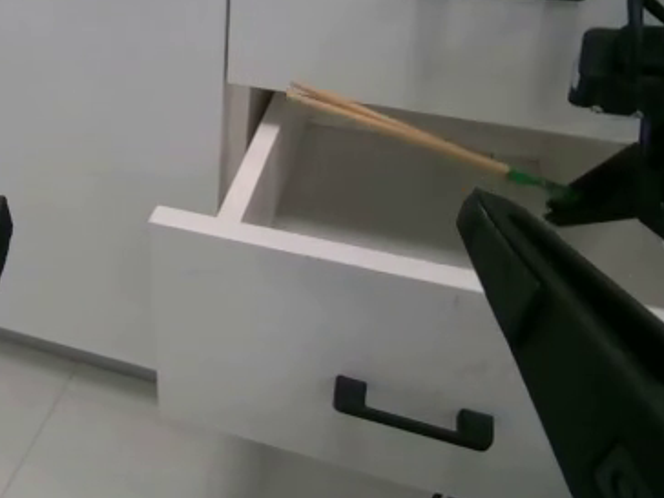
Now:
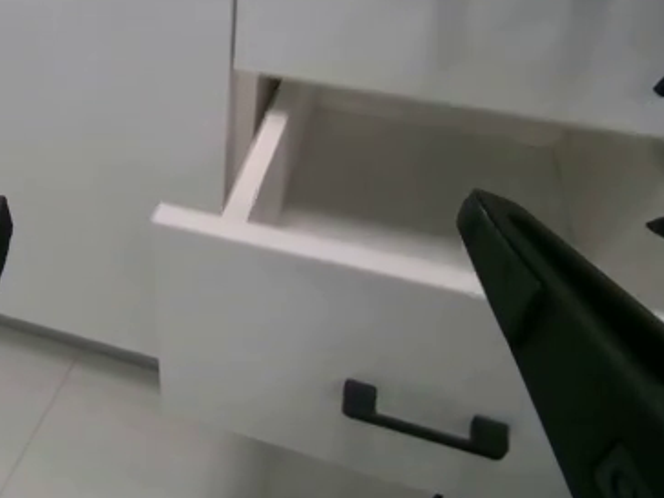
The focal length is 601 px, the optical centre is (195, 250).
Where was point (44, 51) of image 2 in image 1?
[45, 67]
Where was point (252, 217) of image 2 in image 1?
[246, 219]
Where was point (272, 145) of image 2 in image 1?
[265, 153]
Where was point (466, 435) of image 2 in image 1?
[452, 427]
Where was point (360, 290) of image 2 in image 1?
[348, 287]
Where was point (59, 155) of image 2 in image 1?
[58, 168]
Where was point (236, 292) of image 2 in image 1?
[230, 291]
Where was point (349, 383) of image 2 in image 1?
[339, 379]
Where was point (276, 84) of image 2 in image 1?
[268, 100]
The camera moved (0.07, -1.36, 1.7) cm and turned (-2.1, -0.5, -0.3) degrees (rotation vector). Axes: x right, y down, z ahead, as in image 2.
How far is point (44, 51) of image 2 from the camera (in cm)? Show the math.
Match in image 1: (45, 67)
Lens distortion: small
Corrected for the turn = (45, 67) rotated by (2.1, 0.5, 0.3) degrees = (50, 42)
Disparity in y = 42 - 51 = -9 px, too small to triangulate
Depth: about 52.9 cm
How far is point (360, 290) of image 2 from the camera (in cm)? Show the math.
Match in image 1: (348, 287)
Lens distortion: small
Corrected for the turn = (348, 287) rotated by (2.1, 0.5, 0.3) degrees = (353, 266)
Disparity in y = 266 - 290 = -24 px
Pixels from centre = 266 - 250 = 16 px
Depth = (focal length * move down - pixels from centre * move ahead) / disparity = (601 * (-1.36) - 16 * 1.7) / (-24) = (-817.36 - 27.2) / (-24) = -844.56 / (-24) = 35.2 cm
